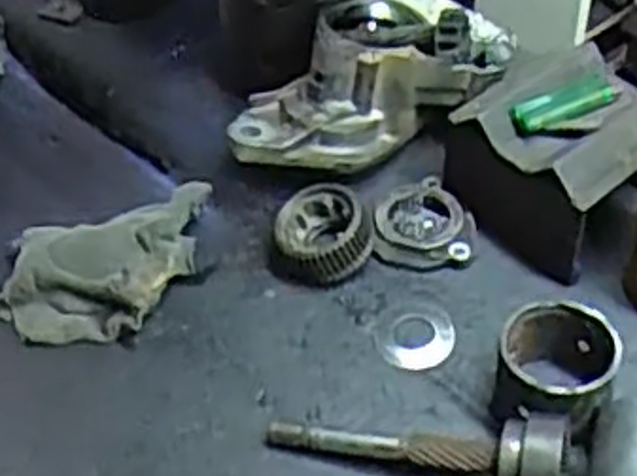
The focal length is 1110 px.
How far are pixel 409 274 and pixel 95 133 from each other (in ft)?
0.978

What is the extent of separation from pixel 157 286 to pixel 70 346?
7.2 centimetres

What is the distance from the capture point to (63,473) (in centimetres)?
66.2

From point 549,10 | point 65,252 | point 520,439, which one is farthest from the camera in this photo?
point 549,10

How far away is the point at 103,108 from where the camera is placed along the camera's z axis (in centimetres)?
91.5

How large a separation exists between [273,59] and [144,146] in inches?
4.85

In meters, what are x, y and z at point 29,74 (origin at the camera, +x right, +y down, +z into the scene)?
(-0.242, -0.137, 0.934)

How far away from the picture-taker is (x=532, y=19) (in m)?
1.058

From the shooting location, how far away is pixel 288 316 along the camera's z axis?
72.5 cm

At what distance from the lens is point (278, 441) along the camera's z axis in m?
0.662

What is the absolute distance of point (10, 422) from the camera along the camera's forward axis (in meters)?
0.695

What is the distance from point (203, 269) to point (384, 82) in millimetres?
180

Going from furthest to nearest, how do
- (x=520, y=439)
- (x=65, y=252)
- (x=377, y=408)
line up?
(x=65, y=252)
(x=377, y=408)
(x=520, y=439)

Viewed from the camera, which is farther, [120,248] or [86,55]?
[86,55]

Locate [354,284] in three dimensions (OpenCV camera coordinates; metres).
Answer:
(0.024, 0.031, 0.739)

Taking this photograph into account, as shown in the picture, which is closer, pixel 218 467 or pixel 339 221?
pixel 218 467

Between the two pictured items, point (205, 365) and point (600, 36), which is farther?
point (600, 36)

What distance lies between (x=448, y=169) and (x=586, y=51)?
0.122m

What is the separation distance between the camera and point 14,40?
3.214ft

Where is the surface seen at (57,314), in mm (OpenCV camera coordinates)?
(-173, 51, 739)

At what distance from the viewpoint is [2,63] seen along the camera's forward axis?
3.028 ft

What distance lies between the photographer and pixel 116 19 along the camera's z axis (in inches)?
37.69

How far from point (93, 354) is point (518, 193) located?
0.299 m
